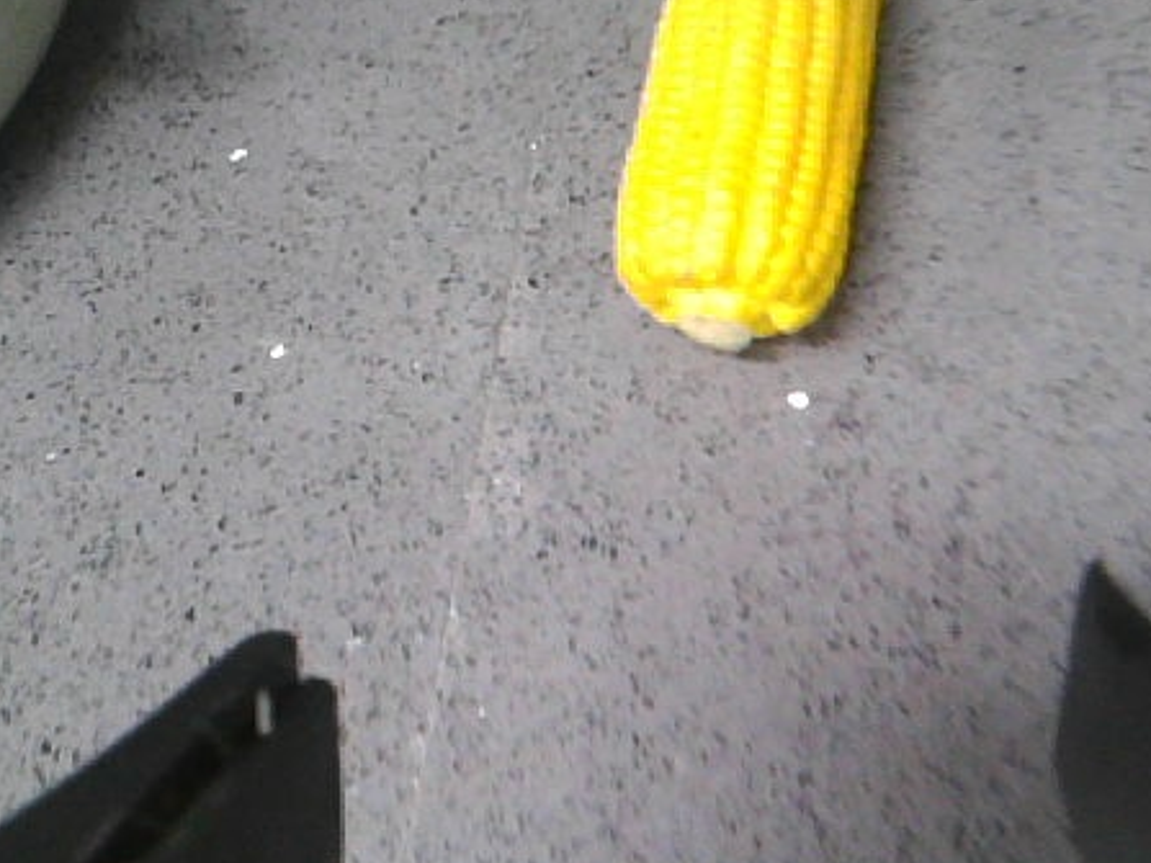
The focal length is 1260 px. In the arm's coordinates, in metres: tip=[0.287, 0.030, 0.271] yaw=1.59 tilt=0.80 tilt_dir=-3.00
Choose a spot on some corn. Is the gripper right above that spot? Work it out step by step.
Corn: pixel (766, 63)
Where the gripper would land: (794, 851)
Offset right in the image ≈ 0.005 m (measured parallel to the ground, though from here the point appears left of the landing spot)
Offset up in the image ≈ 0.155 m
Image right, in the arm's axes = (cos(yaw), sin(yaw)) = (cos(1.59), sin(1.59)) = (-0.019, 1.000)
Image up, in the arm's axes = (-sin(yaw), cos(yaw)) = (-1.000, -0.019)
Move = offset right × image right + offset up × image up = 0.005 × (-0.019, 1.000) + 0.155 × (-1.000, -0.019) = (-0.155, 0.002) m
Goal = tip + move = (0.287, 0.030) + (-0.155, 0.002) = (0.132, 0.032) m
Length of the move = √((-0.155)² + 0.002²) = 0.155 m
Lined up (within 0.02 m)? 0.155 ≥ 0.02, so no
